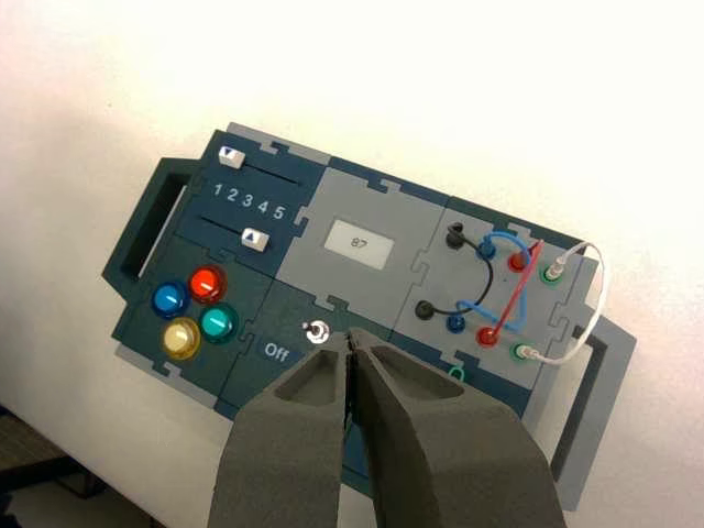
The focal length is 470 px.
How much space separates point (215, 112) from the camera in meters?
0.518

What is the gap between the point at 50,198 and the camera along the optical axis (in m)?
0.525

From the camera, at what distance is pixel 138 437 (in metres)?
0.443

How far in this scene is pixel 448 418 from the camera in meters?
0.083

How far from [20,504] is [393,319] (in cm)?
53.7

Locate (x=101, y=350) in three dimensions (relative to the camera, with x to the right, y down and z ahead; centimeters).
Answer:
(-26.1, 9.0, 47.0)

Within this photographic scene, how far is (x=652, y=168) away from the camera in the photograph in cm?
43.2

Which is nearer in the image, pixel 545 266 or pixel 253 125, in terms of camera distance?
pixel 545 266

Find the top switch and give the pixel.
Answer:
[316, 333]

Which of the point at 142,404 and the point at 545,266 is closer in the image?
the point at 545,266

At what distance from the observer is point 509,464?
0.072 m

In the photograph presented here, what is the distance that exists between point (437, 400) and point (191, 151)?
19.25 inches

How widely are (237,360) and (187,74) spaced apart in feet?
1.192

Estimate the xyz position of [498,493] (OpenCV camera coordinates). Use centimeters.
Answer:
(2.2, 3.4, 7.1)

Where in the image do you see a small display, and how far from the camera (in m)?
(360,244), 0.363 m

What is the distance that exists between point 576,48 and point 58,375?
62.2 centimetres

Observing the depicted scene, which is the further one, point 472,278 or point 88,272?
point 88,272

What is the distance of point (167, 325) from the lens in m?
0.366

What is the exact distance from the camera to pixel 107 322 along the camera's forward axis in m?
0.477
